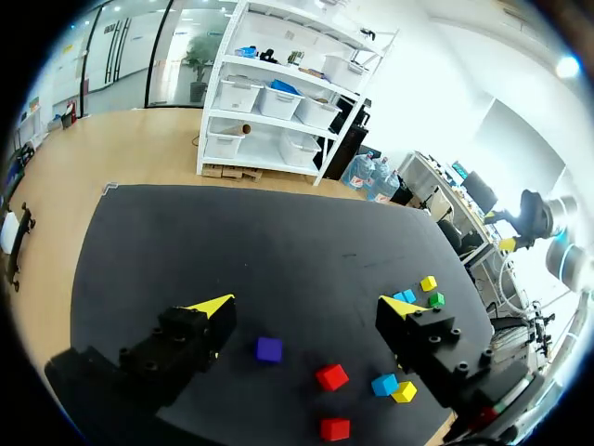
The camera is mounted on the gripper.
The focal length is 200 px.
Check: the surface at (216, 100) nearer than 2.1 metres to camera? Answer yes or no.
Yes.

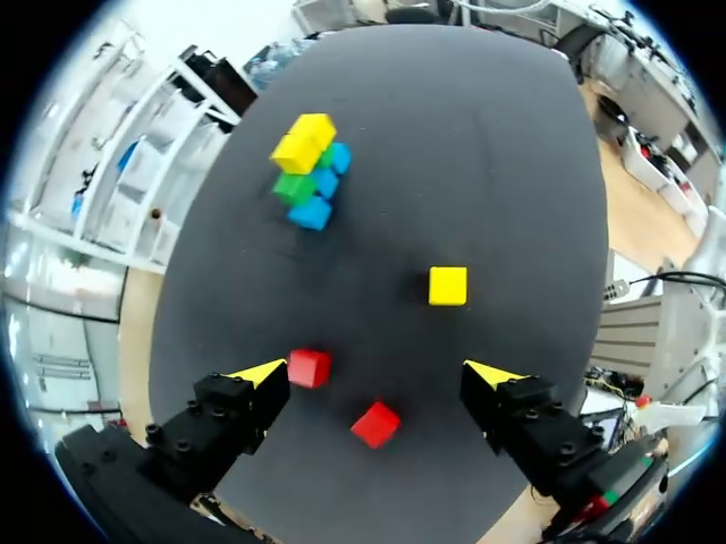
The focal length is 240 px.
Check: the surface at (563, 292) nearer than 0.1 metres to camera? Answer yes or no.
No.

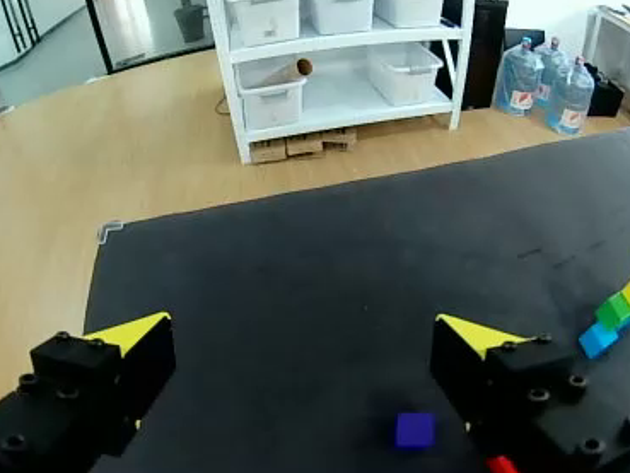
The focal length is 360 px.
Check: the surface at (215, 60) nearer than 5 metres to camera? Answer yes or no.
Yes.

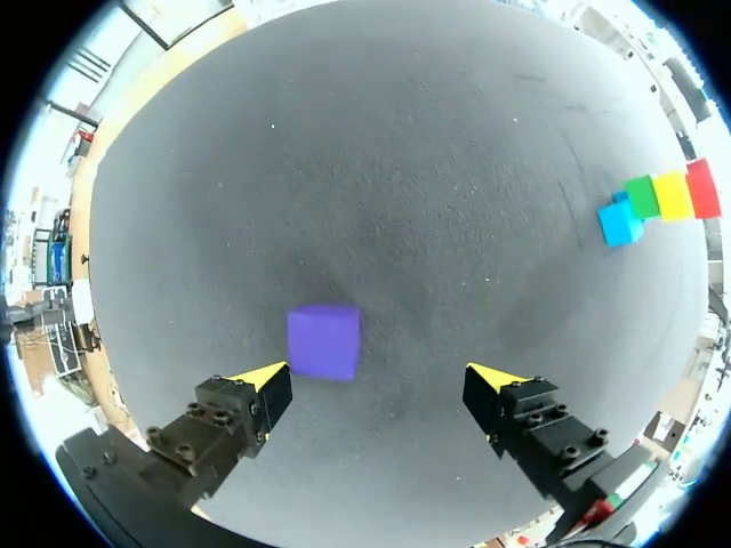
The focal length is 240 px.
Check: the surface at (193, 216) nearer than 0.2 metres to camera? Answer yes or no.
Yes.

